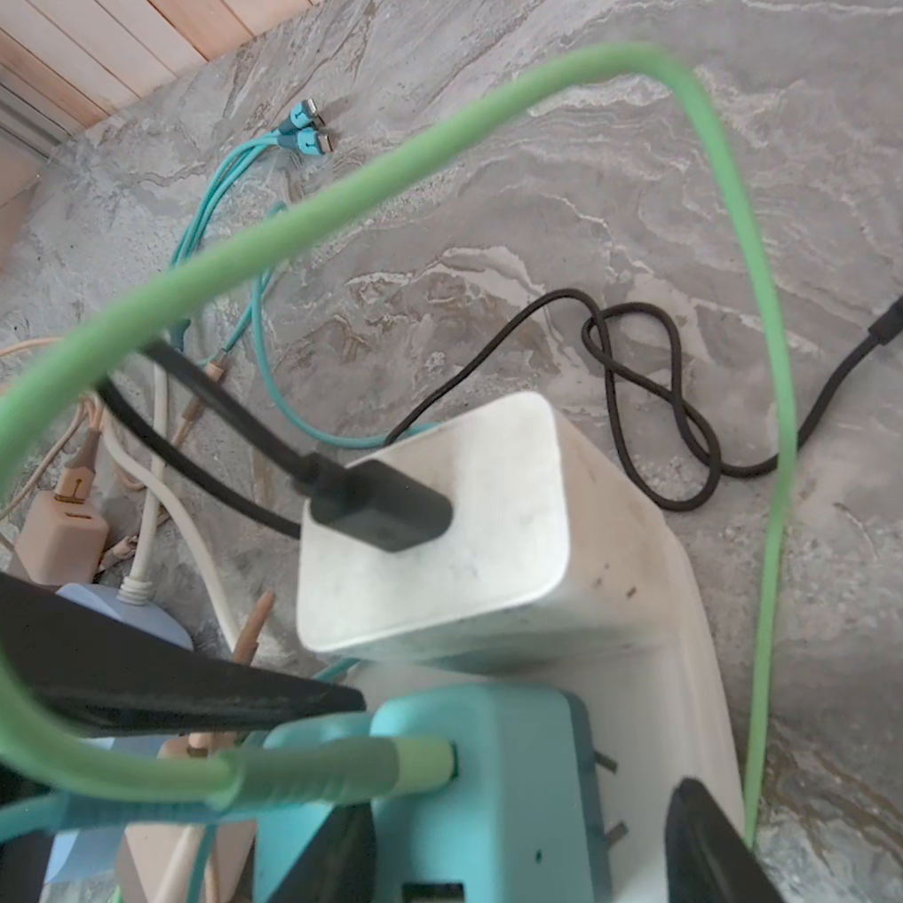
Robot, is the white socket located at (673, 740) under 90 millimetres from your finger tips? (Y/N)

Y

